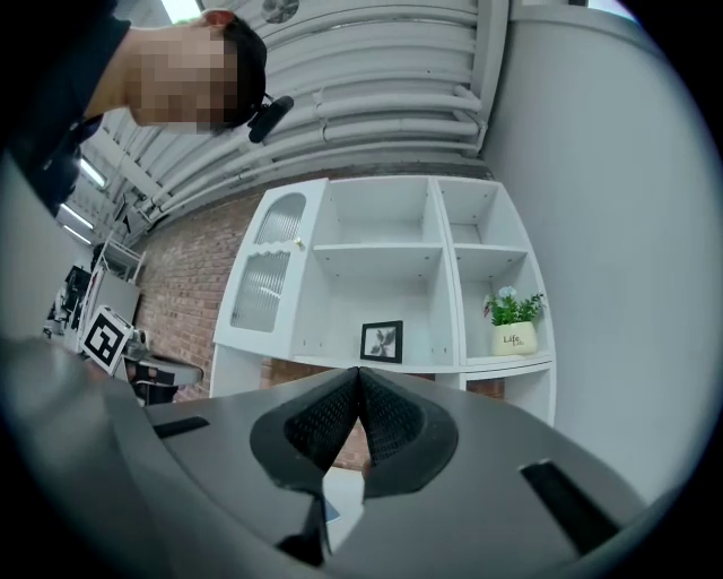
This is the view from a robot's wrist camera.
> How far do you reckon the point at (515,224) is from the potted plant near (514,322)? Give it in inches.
13.4 inches.
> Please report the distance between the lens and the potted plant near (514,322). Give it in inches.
13.4 inches.
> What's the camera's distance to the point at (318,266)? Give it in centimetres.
54.1 centimetres.
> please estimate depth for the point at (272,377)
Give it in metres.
0.666 metres.
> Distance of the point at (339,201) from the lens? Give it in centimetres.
68.1 centimetres.
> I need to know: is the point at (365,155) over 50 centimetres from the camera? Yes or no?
Yes.
